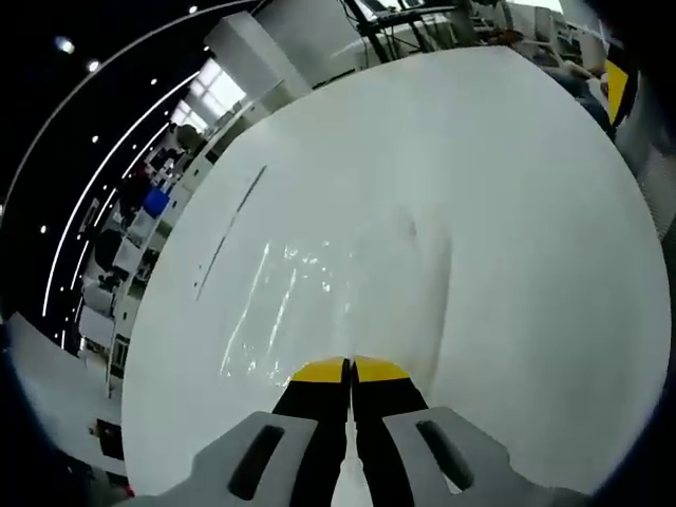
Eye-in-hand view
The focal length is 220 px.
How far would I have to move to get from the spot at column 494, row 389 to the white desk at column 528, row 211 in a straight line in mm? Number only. 134
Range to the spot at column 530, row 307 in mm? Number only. 106
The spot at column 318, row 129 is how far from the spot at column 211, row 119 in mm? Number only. 5039
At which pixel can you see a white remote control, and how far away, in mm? white remote control not visible
